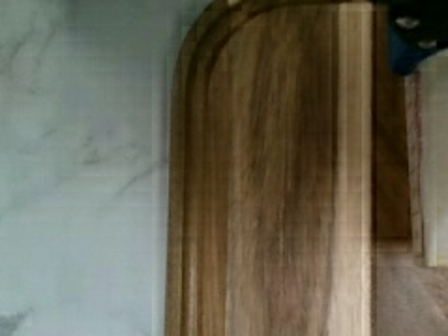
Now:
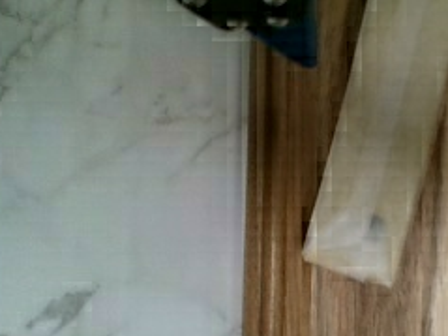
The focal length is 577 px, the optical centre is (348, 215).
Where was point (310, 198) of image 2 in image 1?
[224, 230]
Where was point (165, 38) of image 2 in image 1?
[95, 88]
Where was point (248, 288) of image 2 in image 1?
[169, 308]
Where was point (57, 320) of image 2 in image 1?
out of view
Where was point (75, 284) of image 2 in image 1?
[9, 308]
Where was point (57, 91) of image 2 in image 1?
out of view
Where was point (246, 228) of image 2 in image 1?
[168, 256]
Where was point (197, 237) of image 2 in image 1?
[124, 264]
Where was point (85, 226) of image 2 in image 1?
[18, 255]
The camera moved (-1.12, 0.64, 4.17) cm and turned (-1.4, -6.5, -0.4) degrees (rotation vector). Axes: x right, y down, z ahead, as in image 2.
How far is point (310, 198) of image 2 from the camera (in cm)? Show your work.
Match in image 1: (224, 230)
Lens distortion: small
With the camera's turn undone = (224, 230) rotated by (1.4, 6.5, 0.4) degrees = (291, 215)
Disparity in x = 291 - 310 = -19 px
Pixels from centre = 291 - 348 = -57 px
Depth = (focal length * move right - pixels from centre * move ahead) / disparity = (577 * (-1.12) - (-57) * 4.17) / (-19) = (-646.24 - (-237.69)) / (-19) = -408.55 / (-19) = 21.5 cm
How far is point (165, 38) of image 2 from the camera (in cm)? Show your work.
Match in image 1: (95, 88)
Lens distortion: small
With the camera's turn undone = (95, 88) rotated by (1.4, 6.5, 0.4) degrees = (169, 77)
Disparity in y = 77 - 38 = 39 px
Pixels from centre = 77 - 215 = -138 px
Depth = (focal length * move down - pixels from centre * move ahead) / disparity = (577 * 0.64 - (-138) * 4.17) / 39 = (369.28 - (-575.46)) / 39 = 944.74 / 39 = 24.2 cm
